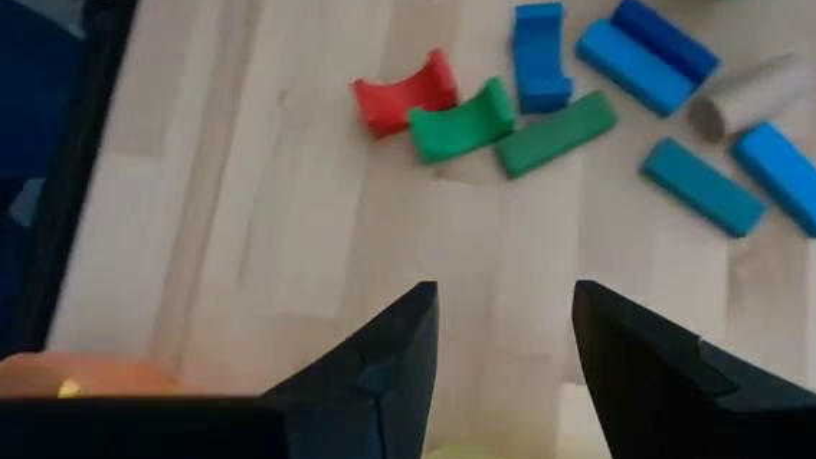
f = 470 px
Prompt: What's the sideways direction that gets the gripper in line with the plain cylinder near (x=756, y=91)? Return JSON.
Response: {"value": "right"}

Prompt: Is the gripper to the right or left of the red arch near (x=405, y=94) in the image? Return JSON.
Response: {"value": "right"}

Prompt: Should the gripper go down or up in the frame to narrow its gap to the red arch near (x=405, y=94)? Return JSON.
Response: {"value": "up"}

